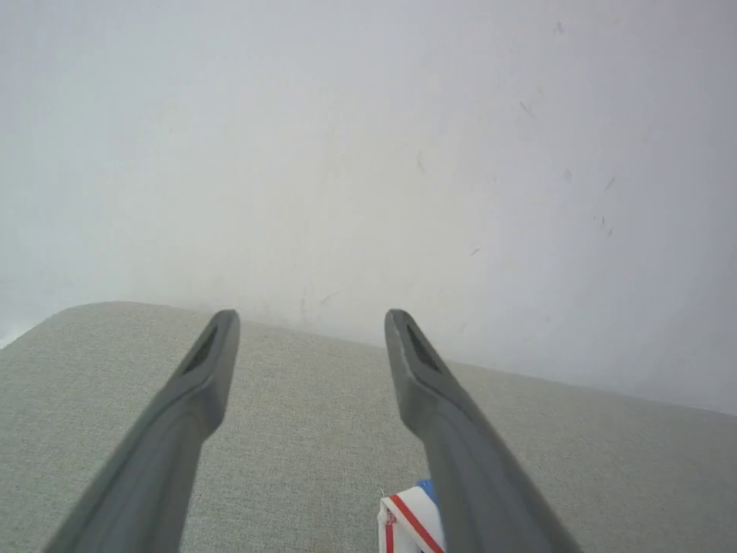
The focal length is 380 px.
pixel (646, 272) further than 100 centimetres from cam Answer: no
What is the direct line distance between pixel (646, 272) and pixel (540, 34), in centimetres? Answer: 38.5 centimetres
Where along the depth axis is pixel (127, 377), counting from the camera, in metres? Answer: 0.325 metres
